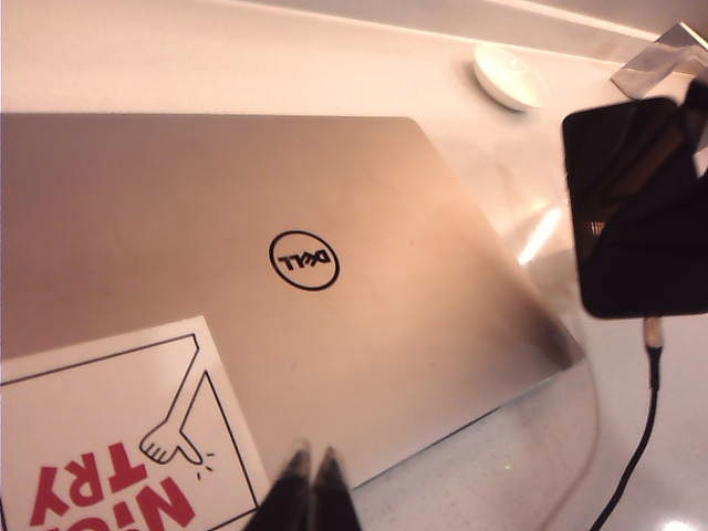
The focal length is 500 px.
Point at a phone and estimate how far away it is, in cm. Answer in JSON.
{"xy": [637, 193], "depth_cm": 32.6}
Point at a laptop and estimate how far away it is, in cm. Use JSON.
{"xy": [374, 320], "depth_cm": 26.9}
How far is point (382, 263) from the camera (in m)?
0.297
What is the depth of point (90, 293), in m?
0.211
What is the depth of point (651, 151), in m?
0.324
